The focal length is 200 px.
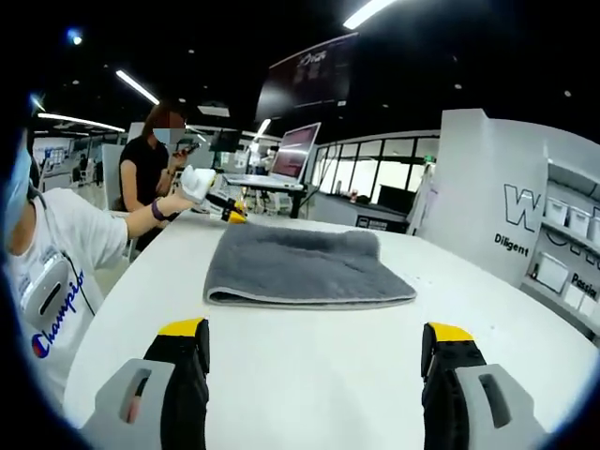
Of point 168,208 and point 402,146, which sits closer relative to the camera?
point 168,208

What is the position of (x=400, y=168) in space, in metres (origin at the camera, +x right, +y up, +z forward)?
(1.985, 1.450, 3.902)

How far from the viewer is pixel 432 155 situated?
3111 mm

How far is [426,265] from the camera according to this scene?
1.801 ft

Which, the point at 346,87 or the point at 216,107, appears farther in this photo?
the point at 216,107

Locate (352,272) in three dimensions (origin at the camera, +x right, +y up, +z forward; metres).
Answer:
(0.078, -0.072, 0.360)

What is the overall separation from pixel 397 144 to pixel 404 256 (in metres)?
4.333

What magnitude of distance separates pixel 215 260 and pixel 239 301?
91mm

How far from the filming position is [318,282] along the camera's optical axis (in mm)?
309

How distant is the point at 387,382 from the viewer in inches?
5.74

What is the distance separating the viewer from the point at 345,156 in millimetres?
5868

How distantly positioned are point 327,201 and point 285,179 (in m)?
2.205

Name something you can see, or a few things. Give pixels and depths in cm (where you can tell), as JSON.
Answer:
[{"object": "white table", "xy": [309, 375], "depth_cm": 14.8}, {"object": "grey towel", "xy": [302, 268], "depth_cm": 34.4}, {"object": "person", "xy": [47, 272]}]

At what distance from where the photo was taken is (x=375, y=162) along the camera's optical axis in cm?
468.2

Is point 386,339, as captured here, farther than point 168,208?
No

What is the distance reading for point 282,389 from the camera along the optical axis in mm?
128

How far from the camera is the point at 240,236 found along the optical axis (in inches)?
15.82

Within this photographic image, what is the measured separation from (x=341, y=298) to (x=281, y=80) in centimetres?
95.9
